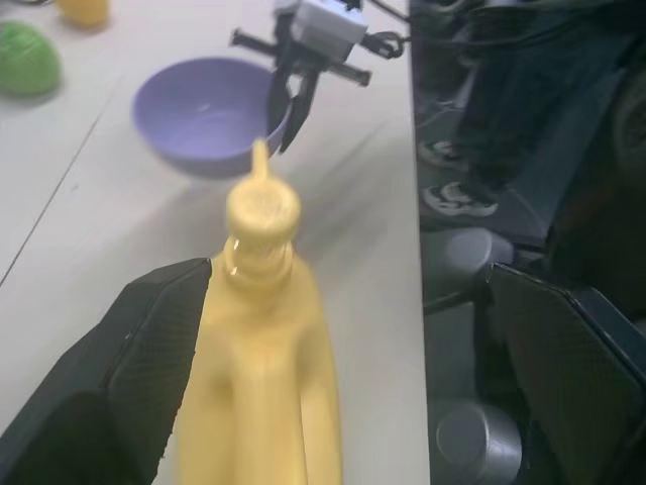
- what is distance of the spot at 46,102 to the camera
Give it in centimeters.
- I'd estimate 45.7 centimeters.
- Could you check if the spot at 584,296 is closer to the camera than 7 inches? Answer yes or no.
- yes
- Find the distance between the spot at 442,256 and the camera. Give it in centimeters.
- I'd say 53.0 centimeters.
